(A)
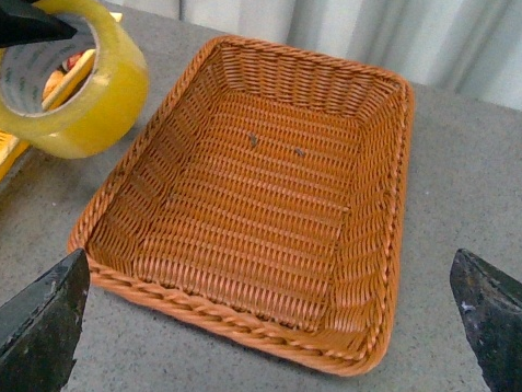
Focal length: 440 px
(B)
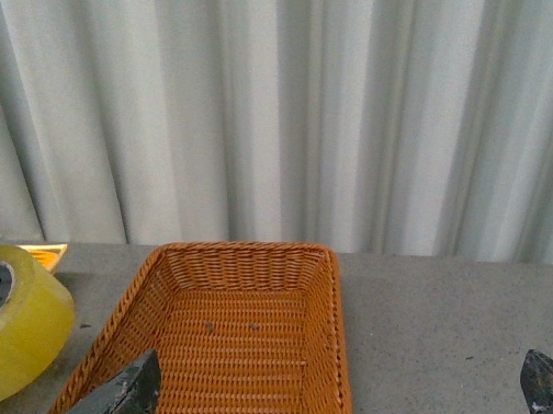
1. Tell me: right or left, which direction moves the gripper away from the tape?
Right
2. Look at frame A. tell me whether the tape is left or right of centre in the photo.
Left
